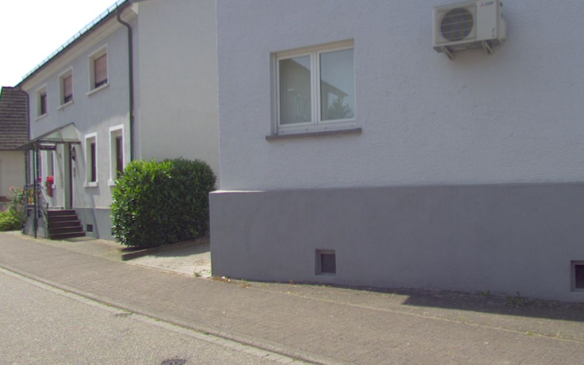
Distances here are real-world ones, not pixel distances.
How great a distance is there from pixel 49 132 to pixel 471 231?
18308 mm

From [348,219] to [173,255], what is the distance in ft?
18.5

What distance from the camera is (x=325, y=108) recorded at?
834 cm

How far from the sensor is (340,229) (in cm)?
760

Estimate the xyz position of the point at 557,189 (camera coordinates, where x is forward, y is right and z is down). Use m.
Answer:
(6.10, 3.17, 0.08)

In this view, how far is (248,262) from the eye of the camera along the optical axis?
845 cm

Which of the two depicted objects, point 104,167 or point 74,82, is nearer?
point 104,167

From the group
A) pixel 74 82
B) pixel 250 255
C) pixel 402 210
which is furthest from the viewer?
pixel 74 82

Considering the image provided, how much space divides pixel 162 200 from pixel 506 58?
8.47 meters

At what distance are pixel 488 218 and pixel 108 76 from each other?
1230cm

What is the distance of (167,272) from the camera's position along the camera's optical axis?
31.8 feet

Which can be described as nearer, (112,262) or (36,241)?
(112,262)

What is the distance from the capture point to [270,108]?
839cm

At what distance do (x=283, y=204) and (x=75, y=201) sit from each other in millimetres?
12297

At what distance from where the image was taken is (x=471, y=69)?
676cm

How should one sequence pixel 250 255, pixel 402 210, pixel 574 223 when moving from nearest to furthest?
pixel 574 223 → pixel 402 210 → pixel 250 255

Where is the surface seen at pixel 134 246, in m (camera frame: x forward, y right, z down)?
(12.70, -3.73, 1.47)

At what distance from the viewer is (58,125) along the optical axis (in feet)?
64.7

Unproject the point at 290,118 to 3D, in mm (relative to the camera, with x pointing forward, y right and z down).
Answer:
(8672, -12, -1012)

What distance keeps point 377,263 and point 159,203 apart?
21.7ft

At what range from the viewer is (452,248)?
6.77 metres

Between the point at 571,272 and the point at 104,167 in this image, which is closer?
the point at 571,272

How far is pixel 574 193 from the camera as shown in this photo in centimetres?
601
